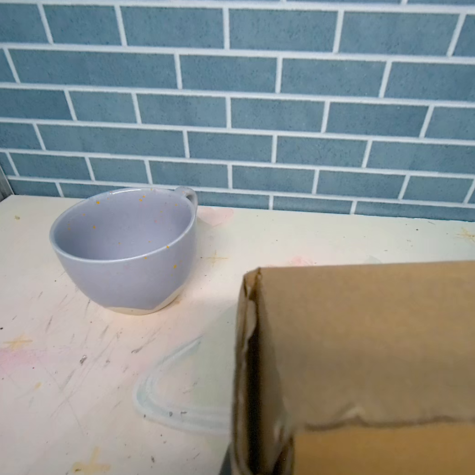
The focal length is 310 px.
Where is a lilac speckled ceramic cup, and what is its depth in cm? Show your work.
Pixel: (124, 239)
Edge pixels: (122, 189), (126, 313)
Size in the image = sqrt((126 - 122)^2 + (313 - 189)^2) = 124 px
Physical size: about 12.4 cm
Distance from the camera = focal length * physical size / size in the image = 310 * 12.4 / 124 = 31.0 cm
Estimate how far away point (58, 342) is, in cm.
26.0
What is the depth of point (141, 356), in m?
0.25
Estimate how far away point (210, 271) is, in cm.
32.9
